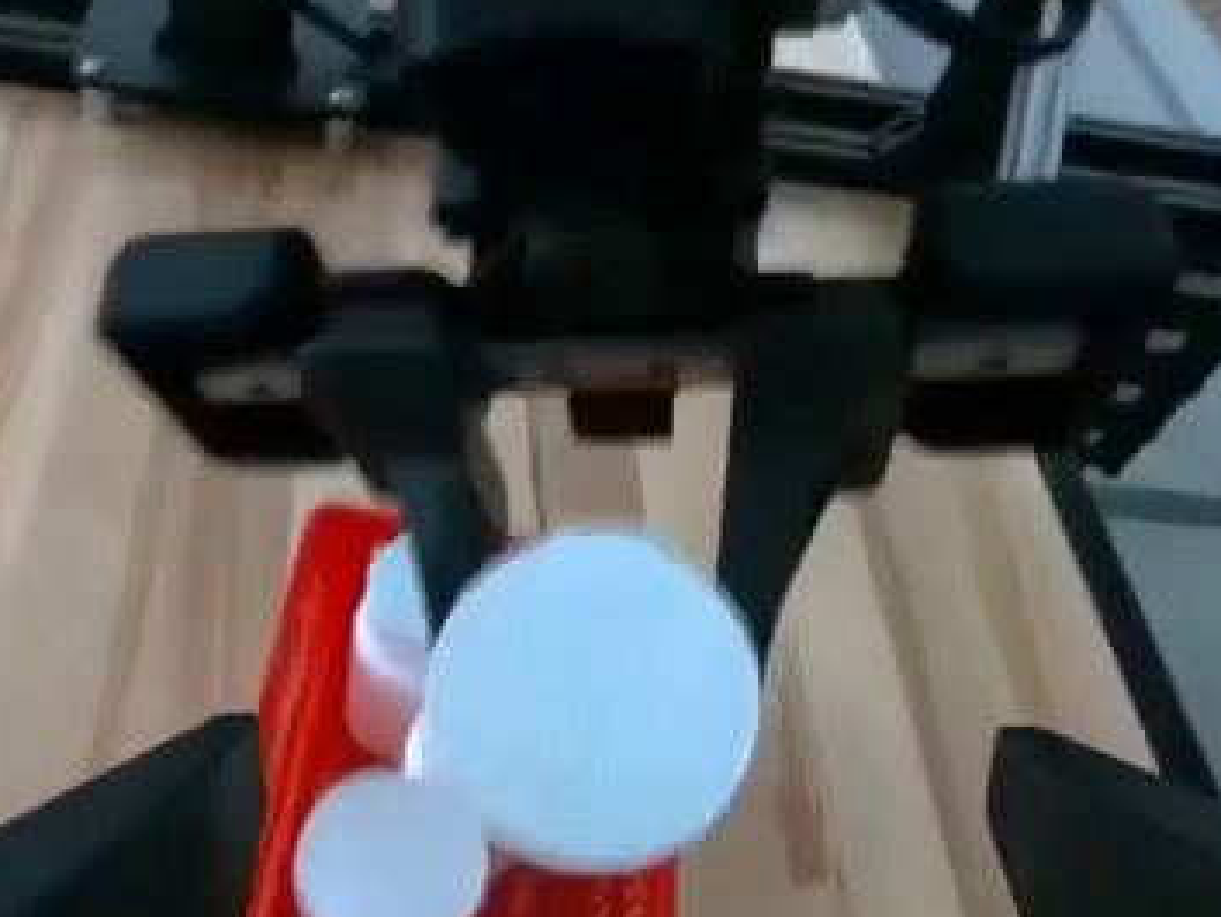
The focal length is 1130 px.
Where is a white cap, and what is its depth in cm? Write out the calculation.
Position in the image: (593, 662)
Edges: (471, 586), (714, 818)
Size in the image = √((714 - 471)² + (818 - 586)²) = 336 px
True size ≈ 4.4 cm
Depth = focal length · true size / size in the image = 1130 · 4.4 / 336 = 14.8 cm
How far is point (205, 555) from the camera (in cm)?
38.2
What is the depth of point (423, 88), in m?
0.181
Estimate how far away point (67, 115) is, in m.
0.498
